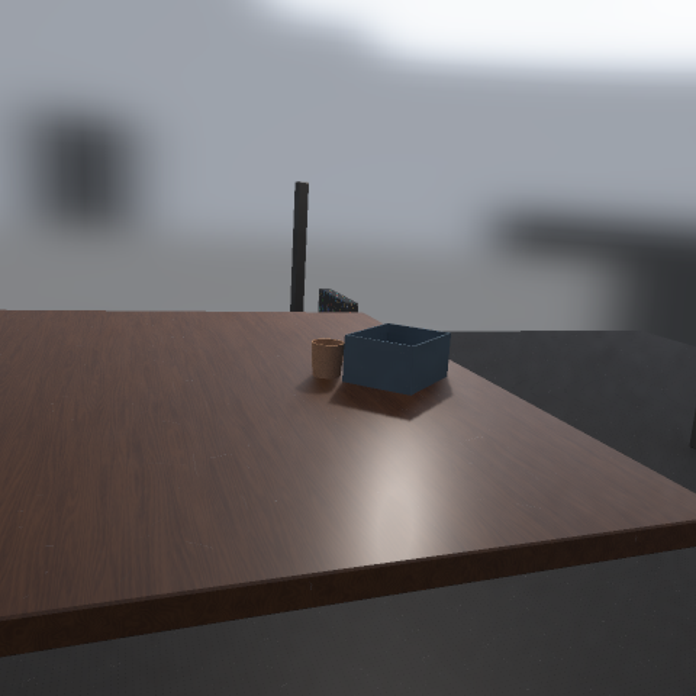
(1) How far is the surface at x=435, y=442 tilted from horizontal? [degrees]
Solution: 0
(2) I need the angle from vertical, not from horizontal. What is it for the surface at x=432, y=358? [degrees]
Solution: 0
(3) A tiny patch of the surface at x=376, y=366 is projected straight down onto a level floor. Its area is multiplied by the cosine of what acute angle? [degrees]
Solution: 90
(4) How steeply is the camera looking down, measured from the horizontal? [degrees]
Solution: 12
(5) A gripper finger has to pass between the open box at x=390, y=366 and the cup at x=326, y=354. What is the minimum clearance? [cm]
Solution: 1.3
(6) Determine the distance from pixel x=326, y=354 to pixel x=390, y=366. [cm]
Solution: 11.0
